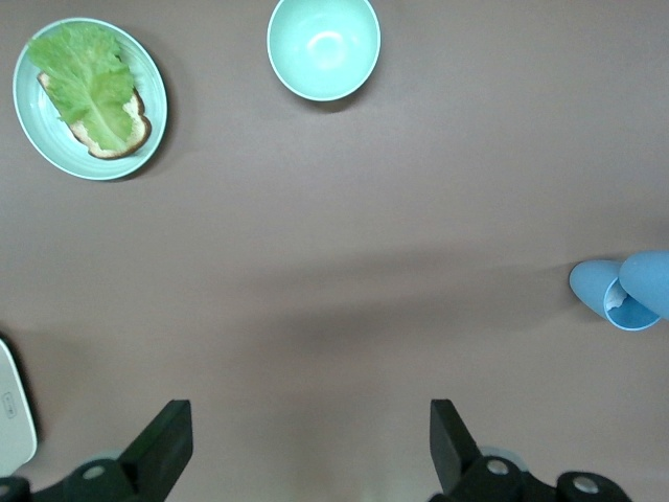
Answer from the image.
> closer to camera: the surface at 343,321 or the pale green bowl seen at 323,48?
pale green bowl seen at 323,48
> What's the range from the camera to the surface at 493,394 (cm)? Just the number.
61.7
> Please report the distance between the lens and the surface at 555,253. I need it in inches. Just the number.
22.5
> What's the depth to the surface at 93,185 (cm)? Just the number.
56.8
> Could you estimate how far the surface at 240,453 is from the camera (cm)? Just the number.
64.9
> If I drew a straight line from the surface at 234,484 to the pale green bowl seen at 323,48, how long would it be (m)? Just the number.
0.675
